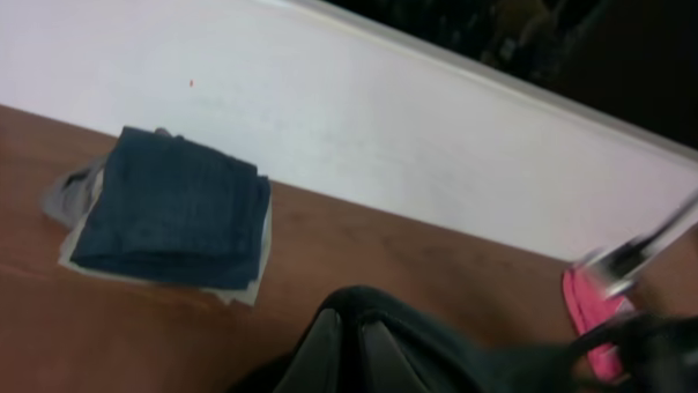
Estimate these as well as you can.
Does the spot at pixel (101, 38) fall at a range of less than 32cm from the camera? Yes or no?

no

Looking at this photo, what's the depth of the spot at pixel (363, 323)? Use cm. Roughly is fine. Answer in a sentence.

Along the camera's viewing axis, the spot at pixel (363, 323) is 8cm out.

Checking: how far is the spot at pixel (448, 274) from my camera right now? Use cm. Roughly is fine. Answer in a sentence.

Looking through the camera, the spot at pixel (448, 274) is about 81cm away.

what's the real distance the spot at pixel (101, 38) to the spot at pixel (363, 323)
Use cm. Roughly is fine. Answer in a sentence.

The spot at pixel (363, 323) lies at a distance from the spot at pixel (101, 38) of about 77cm.

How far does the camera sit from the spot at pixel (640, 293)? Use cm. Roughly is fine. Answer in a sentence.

The distance between the lens and the spot at pixel (640, 293) is 104cm.

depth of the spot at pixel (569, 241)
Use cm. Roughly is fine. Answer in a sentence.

In camera coordinates, the spot at pixel (569, 241) has a depth of 98cm.

